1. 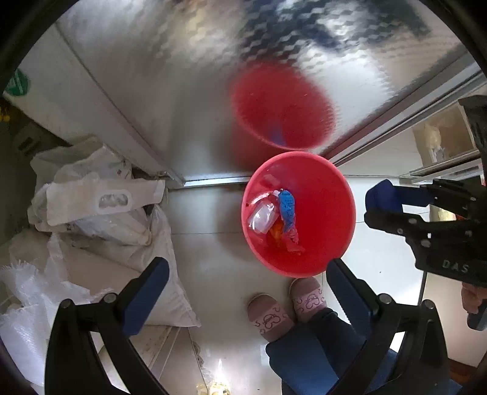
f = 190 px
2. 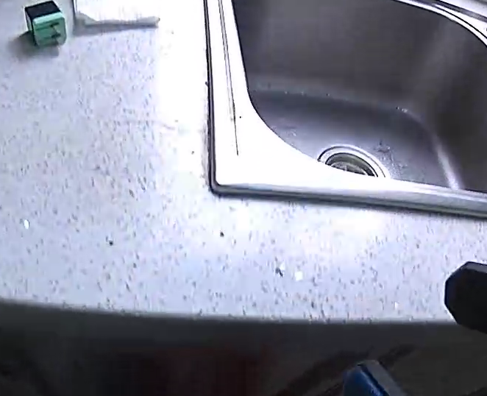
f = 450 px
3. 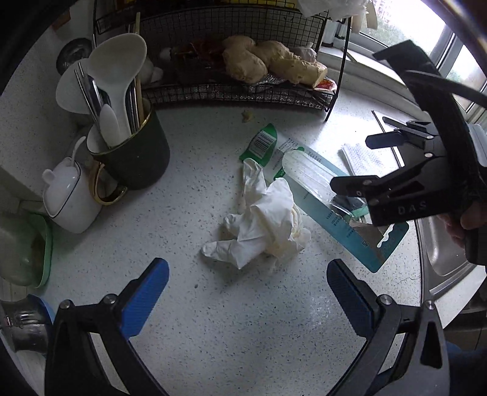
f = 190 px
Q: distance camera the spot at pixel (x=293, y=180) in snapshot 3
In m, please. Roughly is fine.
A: The camera is 0.24 metres from the spot at pixel (x=293, y=180) in snapshot 3.
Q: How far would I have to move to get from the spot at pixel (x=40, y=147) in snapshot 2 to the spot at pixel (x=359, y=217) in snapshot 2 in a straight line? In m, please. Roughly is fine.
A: I get 0.23 metres.
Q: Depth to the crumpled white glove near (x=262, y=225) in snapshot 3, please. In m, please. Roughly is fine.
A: That's 0.19 metres.
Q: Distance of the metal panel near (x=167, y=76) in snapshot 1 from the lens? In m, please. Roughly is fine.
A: Looks like 0.12 metres.
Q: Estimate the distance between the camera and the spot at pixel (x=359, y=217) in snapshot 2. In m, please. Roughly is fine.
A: 0.31 metres, roughly.
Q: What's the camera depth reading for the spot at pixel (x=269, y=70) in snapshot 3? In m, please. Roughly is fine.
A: It's about 0.25 metres away.
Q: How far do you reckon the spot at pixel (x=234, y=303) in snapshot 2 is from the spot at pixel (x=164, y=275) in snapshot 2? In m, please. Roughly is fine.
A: Around 0.04 metres.
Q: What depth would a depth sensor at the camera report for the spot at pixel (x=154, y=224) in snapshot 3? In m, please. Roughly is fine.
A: Depth: 0.23 metres.
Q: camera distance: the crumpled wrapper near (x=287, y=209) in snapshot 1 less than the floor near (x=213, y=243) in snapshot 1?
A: Yep.
